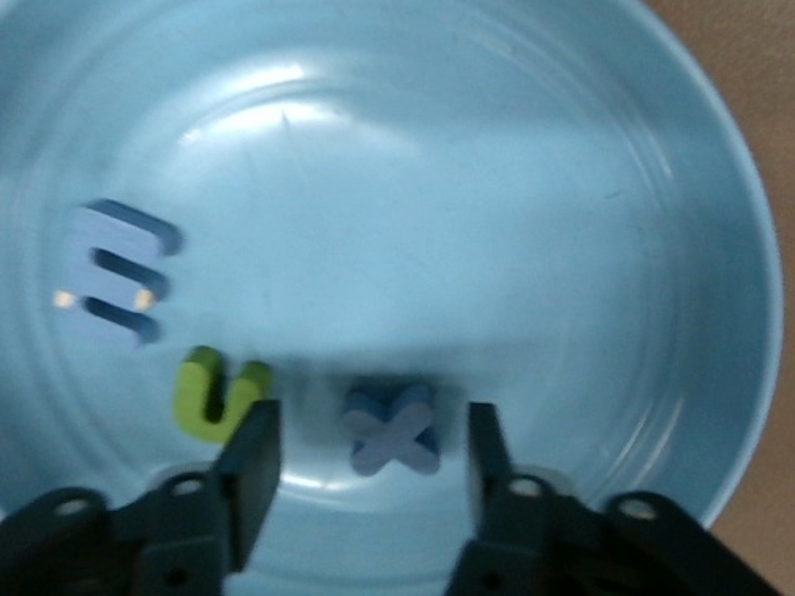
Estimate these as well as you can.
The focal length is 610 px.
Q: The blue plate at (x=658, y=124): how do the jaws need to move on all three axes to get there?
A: 0.062 meters to the right, 0.086 meters up and 0.031 meters back
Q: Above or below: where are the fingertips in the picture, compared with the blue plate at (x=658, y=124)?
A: below
